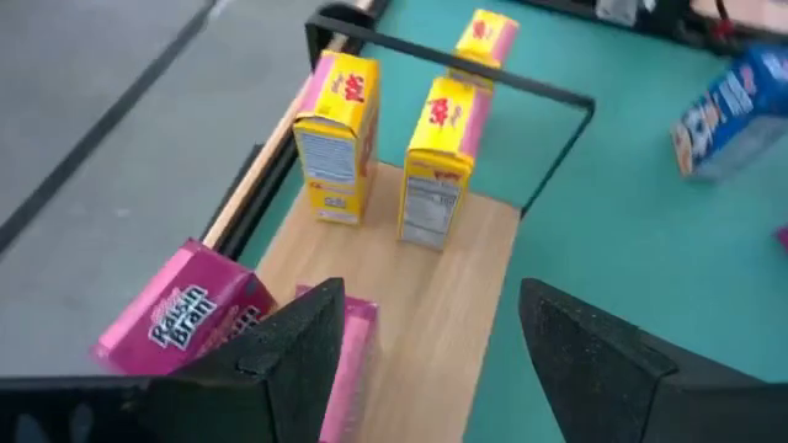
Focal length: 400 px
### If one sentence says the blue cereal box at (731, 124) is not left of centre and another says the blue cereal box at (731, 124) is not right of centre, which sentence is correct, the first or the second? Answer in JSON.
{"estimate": "the first"}

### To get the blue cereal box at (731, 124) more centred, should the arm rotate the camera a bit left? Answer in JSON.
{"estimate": "no"}

